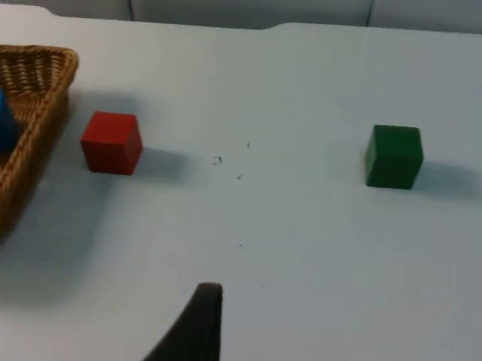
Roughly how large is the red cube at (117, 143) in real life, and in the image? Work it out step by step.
Physical size ≈ 7.3 cm
Endpoints: (80, 140), (142, 145)
Size in the image = √((142 − 80)² + (145 − 140)²) = 62 px
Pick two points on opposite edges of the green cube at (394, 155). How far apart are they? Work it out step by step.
Physical size ≈ 6.8 cm
Endpoints: (392, 188), (396, 126)
Size in the image = √((396 − 392)² + (188 − 126)²) = 62 px
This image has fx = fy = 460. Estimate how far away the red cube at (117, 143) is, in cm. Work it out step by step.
Depth = focal length × physical size ÷ size in the image = 460 × 7.3 ÷ 62 = 54.2 cm
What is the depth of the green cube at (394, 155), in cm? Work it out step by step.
Depth = focal length × physical size ÷ size in the image = 460 × 6.8 ÷ 62 = 50.5 cm
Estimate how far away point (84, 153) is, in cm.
51.3
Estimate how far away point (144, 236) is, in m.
0.47
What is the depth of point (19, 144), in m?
0.47
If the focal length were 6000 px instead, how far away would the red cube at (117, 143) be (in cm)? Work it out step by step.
Depth = focal length × physical size ÷ size in the image = 6000 × 7.3 ÷ 62 = 706.5 cm
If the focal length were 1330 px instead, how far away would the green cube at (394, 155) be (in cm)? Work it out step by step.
Depth = focal length × physical size ÷ size in the image = 1330 × 6.8 ÷ 62 = 145.9 cm
